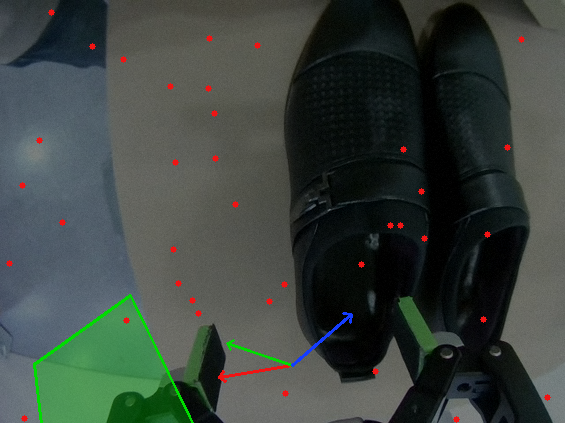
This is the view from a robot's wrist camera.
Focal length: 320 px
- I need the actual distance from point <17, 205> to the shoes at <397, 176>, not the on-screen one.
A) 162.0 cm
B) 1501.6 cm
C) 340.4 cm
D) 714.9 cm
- A) 162.0 cm
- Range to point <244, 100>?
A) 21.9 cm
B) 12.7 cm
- A) 21.9 cm
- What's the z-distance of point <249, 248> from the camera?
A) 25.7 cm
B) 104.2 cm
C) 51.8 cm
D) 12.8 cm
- A) 25.7 cm
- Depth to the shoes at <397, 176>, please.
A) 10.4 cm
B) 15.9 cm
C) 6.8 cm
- B) 15.9 cm
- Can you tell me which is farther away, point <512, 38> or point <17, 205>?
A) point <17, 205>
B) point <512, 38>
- A) point <17, 205>
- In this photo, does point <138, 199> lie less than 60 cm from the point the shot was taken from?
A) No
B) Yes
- B) Yes
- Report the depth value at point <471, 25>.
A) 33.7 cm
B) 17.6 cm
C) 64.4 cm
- B) 17.6 cm
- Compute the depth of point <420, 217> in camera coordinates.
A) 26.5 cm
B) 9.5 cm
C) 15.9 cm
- C) 15.9 cm
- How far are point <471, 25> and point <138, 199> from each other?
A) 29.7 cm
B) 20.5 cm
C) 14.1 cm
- A) 29.7 cm
